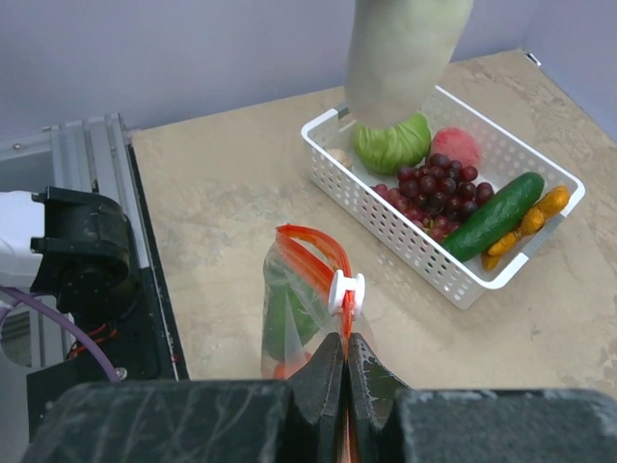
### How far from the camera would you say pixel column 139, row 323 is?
45.6 centimetres

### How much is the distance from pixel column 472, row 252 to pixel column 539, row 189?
10.7 centimetres

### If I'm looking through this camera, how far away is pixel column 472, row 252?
45.4 centimetres

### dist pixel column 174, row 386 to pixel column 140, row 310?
46.6 centimetres

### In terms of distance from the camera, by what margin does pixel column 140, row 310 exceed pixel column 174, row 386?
42.9 centimetres

